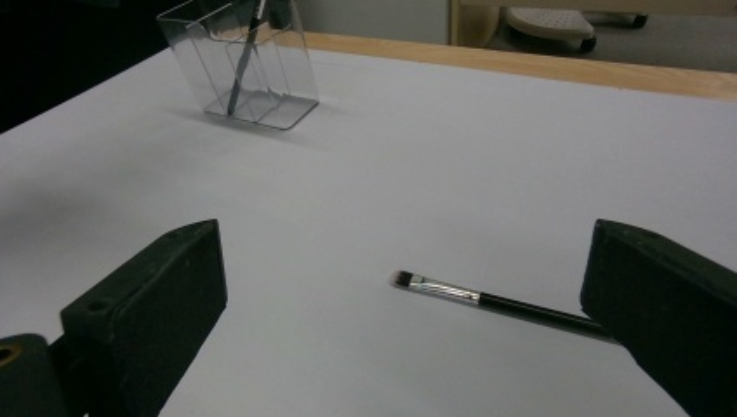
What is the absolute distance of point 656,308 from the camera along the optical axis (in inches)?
2.87

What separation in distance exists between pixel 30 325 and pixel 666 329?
1.072 feet

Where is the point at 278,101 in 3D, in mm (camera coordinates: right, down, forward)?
(-82, -98, 348)

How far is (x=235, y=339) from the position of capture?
217 mm

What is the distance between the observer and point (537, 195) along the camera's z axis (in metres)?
0.27

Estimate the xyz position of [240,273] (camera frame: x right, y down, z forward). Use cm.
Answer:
(-8.4, 4.4, 25.0)

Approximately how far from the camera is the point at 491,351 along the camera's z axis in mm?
193

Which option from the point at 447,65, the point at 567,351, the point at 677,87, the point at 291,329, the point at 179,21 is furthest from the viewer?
the point at 447,65

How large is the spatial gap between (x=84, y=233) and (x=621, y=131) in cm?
43.9

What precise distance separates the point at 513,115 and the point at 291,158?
201 mm

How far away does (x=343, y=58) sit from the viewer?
46.9 centimetres

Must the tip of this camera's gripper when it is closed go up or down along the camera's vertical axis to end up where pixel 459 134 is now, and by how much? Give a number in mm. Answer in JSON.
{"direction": "up", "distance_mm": 70}

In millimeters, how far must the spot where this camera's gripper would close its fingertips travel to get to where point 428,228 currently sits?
149

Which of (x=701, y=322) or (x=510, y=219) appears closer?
(x=701, y=322)

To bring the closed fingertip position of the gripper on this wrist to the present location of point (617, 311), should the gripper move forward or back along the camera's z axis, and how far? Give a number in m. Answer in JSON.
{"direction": "back", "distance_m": 0.030}

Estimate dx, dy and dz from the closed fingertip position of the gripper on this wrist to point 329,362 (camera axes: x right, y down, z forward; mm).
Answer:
(-29, 76, 88)

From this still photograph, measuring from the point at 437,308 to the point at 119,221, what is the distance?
261 mm

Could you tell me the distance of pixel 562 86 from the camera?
1.178ft

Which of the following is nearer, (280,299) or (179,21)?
(280,299)

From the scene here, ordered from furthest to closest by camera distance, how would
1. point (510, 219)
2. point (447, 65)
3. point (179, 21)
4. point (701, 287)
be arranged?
1. point (447, 65)
2. point (179, 21)
3. point (510, 219)
4. point (701, 287)

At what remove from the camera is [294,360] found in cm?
20.3

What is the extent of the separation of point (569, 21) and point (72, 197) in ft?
6.13

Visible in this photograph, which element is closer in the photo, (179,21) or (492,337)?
(492,337)

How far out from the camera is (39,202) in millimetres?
336

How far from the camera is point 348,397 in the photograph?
0.613 ft

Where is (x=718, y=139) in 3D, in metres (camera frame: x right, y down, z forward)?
(0.262, -0.051, 0.280)

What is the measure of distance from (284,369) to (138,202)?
21.1 cm
